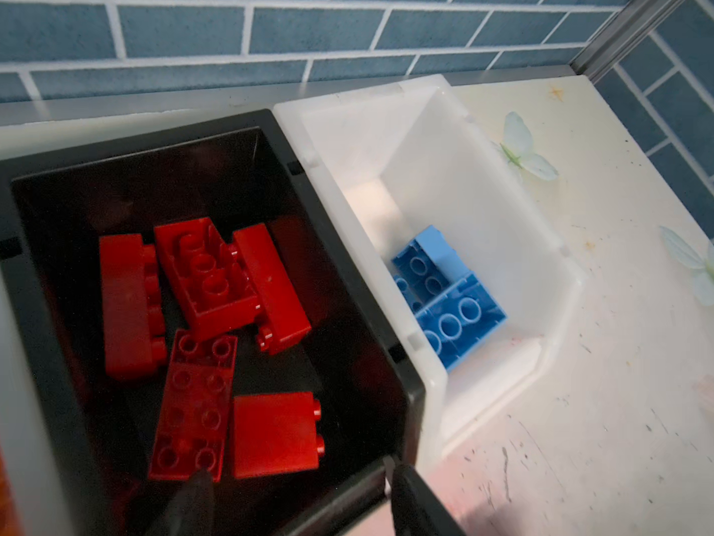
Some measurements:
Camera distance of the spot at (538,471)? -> 23.8cm.
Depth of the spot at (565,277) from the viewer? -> 20.3cm.
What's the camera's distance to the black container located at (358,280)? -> 14.5cm.
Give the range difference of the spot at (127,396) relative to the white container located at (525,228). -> -5.9cm.
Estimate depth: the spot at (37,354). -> 8.8cm.
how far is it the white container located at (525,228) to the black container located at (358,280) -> 11.6cm.
